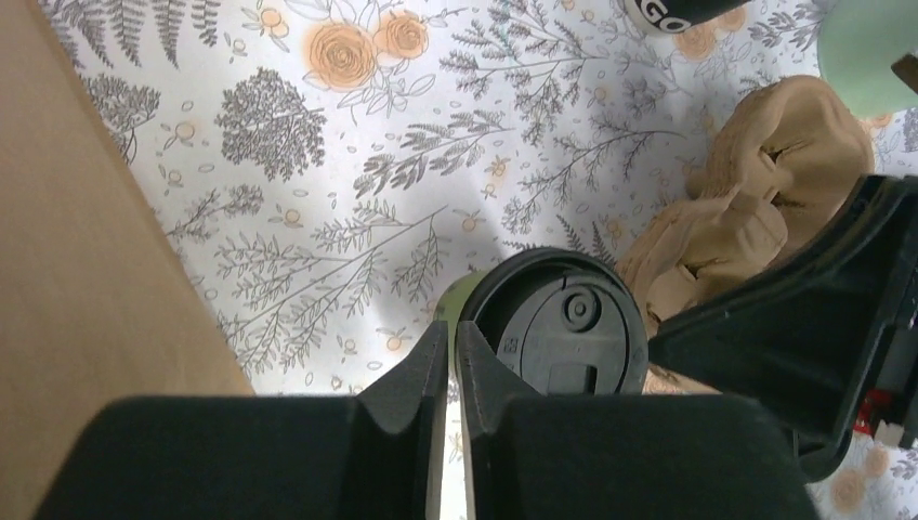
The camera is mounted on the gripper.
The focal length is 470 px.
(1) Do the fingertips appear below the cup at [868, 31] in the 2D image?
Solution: Yes.
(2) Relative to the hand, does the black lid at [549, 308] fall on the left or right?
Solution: Right, that's it.
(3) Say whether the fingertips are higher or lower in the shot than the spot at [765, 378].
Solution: The fingertips are higher in the shot.
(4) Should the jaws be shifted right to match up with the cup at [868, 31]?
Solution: yes
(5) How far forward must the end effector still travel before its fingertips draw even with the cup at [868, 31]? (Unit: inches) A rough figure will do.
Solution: Looks like 11 in.
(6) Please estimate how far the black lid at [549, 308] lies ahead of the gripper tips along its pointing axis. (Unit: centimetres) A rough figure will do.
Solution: Roughly 2 cm ahead of the tips.
